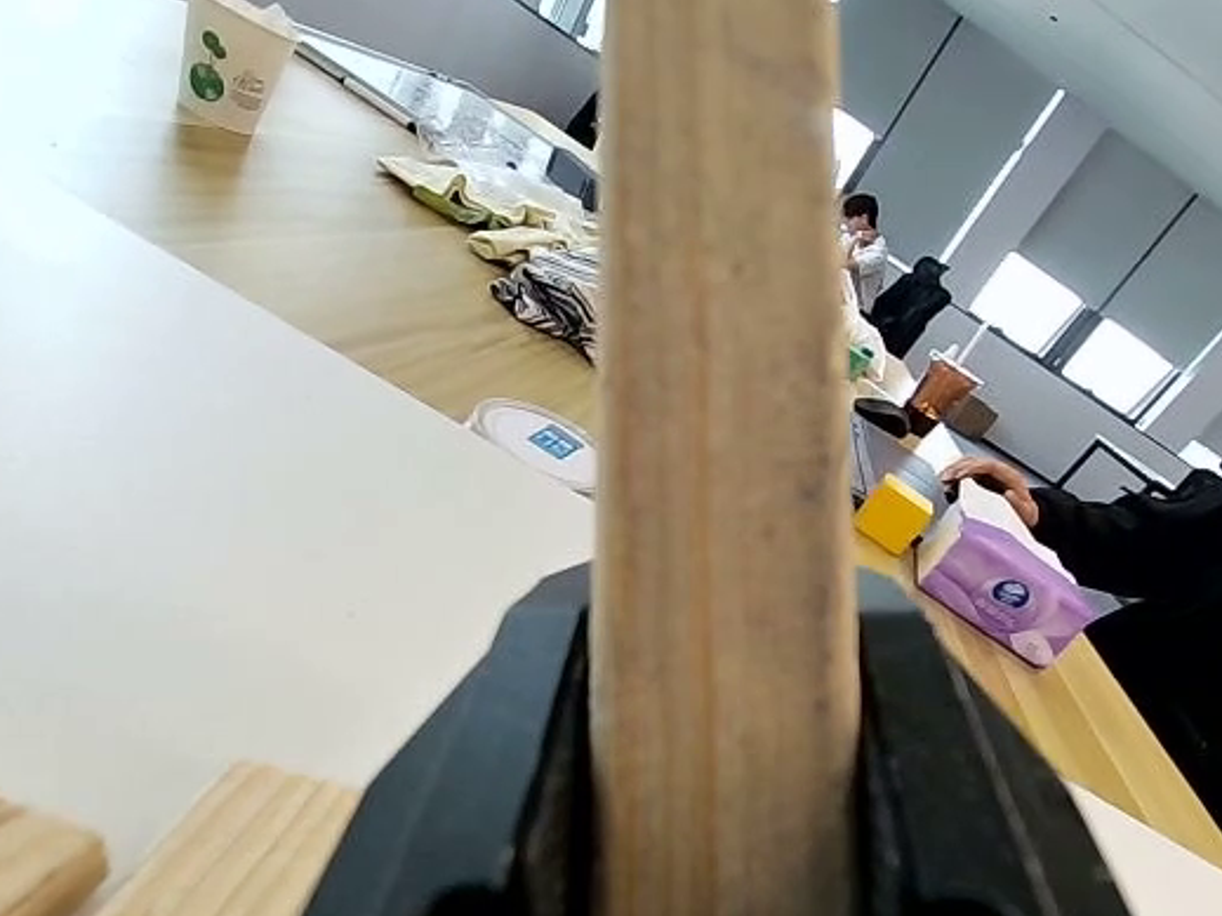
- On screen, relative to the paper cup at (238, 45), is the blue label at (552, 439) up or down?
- down
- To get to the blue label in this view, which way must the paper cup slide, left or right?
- right
